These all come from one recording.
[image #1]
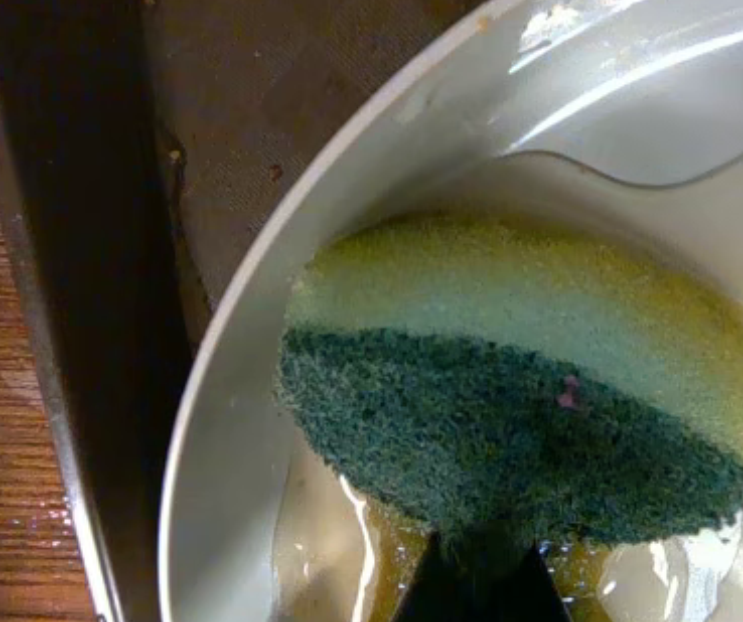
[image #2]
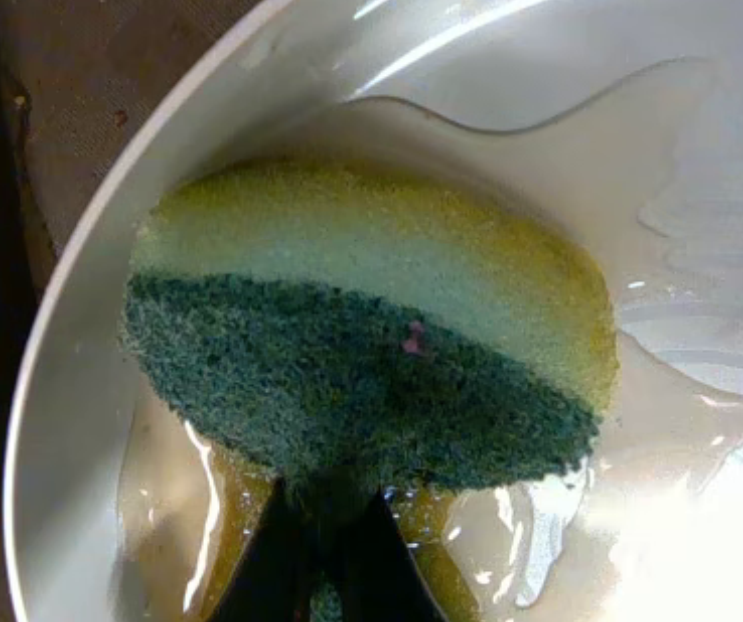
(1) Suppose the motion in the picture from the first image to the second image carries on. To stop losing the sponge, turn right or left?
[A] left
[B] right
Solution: A
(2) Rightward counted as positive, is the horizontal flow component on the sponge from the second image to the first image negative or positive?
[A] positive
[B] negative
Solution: A
